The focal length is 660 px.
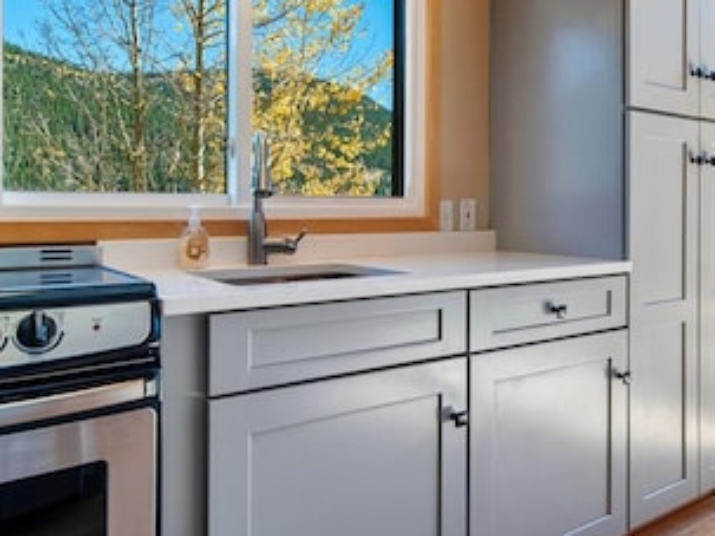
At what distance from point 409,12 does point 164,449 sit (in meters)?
1.69

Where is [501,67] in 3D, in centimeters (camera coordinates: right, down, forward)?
(56, -78, 242)

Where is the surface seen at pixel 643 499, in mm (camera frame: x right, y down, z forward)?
(937, 750, 2093)

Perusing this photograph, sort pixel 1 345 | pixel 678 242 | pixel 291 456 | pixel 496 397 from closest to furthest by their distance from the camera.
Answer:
pixel 1 345 < pixel 291 456 < pixel 496 397 < pixel 678 242

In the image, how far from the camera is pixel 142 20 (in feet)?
6.59

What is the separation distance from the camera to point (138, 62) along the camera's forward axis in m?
2.01

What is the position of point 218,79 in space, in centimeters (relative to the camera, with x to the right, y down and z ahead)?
(-42, -59, 210)

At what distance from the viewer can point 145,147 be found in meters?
2.03

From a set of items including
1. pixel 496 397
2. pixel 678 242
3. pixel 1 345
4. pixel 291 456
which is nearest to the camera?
pixel 1 345

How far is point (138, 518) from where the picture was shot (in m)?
1.35

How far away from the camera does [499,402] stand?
1.76 metres

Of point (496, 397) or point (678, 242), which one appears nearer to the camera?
point (496, 397)

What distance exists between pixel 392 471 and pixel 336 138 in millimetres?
1185

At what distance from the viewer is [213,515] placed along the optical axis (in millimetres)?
1417

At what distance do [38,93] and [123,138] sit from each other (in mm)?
231

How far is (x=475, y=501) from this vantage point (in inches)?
68.3

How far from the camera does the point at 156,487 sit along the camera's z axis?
1.37 m

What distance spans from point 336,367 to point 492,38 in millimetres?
1569

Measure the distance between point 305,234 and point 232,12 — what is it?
0.72m

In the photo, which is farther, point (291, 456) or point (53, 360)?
point (291, 456)

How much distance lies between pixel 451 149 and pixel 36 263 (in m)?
1.37

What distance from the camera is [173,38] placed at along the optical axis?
2.05 m

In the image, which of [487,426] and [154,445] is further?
[487,426]
